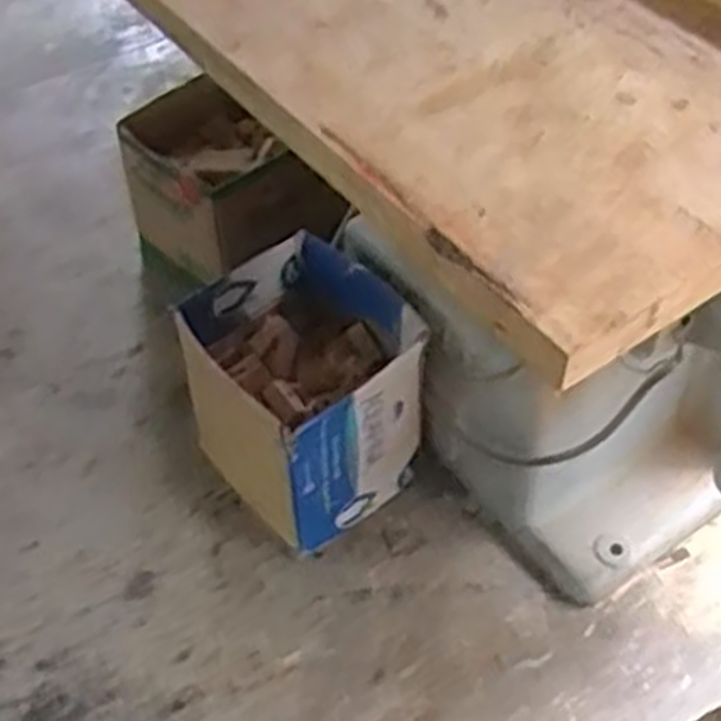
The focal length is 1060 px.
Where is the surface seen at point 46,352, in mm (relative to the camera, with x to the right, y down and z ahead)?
(-511, -15, 1766)

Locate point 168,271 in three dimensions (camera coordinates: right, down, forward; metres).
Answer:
(-0.331, -0.155, 1.849)

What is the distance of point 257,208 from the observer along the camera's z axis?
66.88 inches

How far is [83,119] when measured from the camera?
2275mm

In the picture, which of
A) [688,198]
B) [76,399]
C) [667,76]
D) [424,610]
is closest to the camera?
[688,198]

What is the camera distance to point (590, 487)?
151.3cm

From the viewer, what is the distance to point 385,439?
4.862 feet

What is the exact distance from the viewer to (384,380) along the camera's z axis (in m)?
1.373

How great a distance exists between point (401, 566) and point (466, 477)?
160 millimetres

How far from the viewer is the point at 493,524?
1575 millimetres

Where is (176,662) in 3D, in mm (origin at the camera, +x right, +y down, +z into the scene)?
(-240, 395, 1426)

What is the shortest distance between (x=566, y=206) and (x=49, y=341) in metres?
1.176

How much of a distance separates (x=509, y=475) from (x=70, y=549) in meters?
0.638

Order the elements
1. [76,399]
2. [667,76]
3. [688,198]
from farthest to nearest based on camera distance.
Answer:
[76,399]
[667,76]
[688,198]

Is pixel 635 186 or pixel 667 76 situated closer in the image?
pixel 635 186

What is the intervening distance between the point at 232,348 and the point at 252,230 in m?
0.251

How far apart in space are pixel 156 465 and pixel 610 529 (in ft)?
2.251

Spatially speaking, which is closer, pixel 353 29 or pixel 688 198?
pixel 688 198

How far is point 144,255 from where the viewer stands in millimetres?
1873

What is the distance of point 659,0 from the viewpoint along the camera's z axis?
40.17 inches

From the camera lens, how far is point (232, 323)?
1.539 metres

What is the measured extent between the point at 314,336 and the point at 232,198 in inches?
11.58
